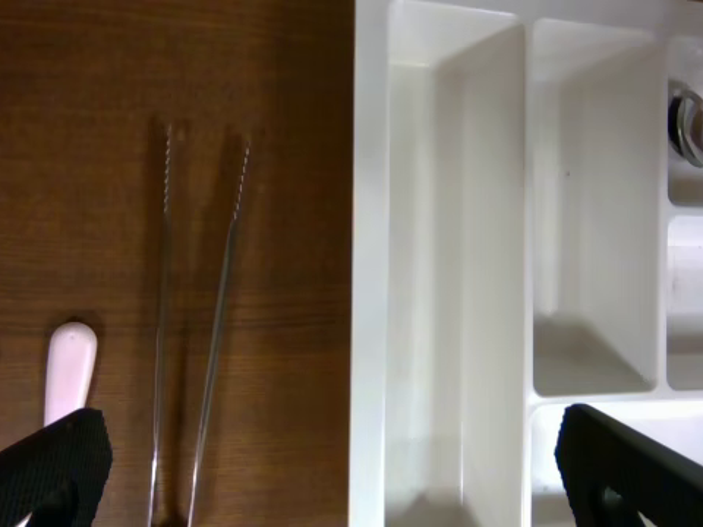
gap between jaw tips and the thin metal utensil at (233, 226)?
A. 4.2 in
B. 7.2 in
B
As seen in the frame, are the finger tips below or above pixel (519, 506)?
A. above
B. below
A
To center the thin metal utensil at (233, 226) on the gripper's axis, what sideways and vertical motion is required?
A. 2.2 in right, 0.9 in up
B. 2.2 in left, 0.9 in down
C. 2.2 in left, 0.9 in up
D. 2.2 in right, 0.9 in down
B
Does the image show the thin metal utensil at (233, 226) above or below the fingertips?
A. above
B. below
A
